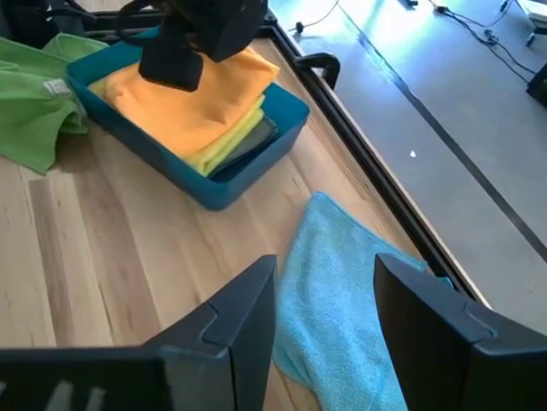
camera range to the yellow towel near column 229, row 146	479 millimeters
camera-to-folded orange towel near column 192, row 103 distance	474 millimeters
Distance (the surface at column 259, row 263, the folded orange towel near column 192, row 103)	416 millimeters
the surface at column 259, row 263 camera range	97 millimeters
